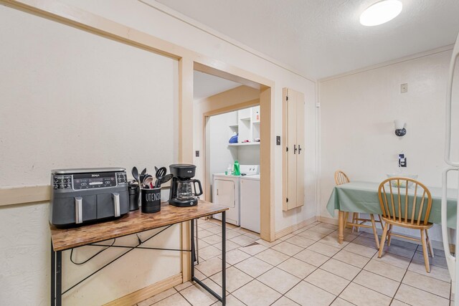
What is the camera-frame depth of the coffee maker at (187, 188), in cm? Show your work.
Opposite edges: (185, 163), (185, 207)
Real size across the line of sight ≈ 34.2 cm
Apparent size = 207 − 163 = 44 px
Focal length ≈ 210 px
Depth = focal length × real size ÷ apparent size = 210 × 34.2 ÷ 44 = 163.2 cm
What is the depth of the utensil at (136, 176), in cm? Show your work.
Opposite edges: (132, 167), (139, 184)
Real size across the line of sight ≈ 13.7 cm
Apparent size = √((139 − 132)² + (184 − 167)²) = 18 px
Depth = focal length × real size ÷ apparent size = 210 × 13.7 ÷ 18 = 159.8 cm
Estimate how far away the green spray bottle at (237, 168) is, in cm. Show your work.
Opposite edges: (236, 160), (236, 175)
Real size across the line of sight ≈ 26.7 cm
Apparent size = 175 − 160 = 15 px
Depth = focal length × real size ÷ apparent size = 210 × 26.7 ÷ 15 = 373.8 cm
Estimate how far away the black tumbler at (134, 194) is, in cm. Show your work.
Opposite edges: (133, 180), (133, 210)
Real size across the line of sight ≈ 21.1 cm
Apparent size = 210 − 180 = 30 px
Depth = focal length × real size ÷ apparent size = 210 × 21.1 ÷ 30 = 147.7 cm
